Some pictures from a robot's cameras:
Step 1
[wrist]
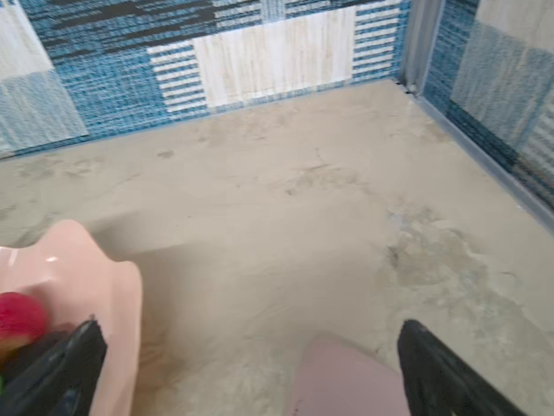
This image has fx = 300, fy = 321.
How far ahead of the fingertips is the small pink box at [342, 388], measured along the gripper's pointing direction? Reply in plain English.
5.0 cm from the fingertips.

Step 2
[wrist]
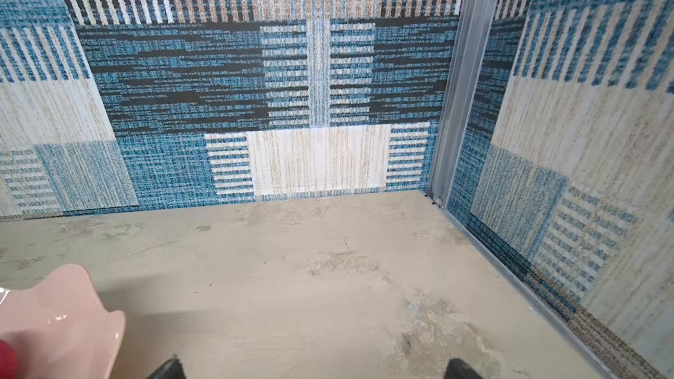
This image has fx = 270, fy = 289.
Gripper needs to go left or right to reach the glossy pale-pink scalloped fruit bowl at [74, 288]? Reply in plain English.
Confirmed: left.

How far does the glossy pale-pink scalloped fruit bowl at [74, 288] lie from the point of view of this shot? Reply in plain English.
I'd estimate 22.5 cm.

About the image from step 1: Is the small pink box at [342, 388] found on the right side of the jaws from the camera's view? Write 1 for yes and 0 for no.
1

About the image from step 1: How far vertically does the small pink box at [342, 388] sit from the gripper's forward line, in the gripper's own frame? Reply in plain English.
About 11.3 cm down.

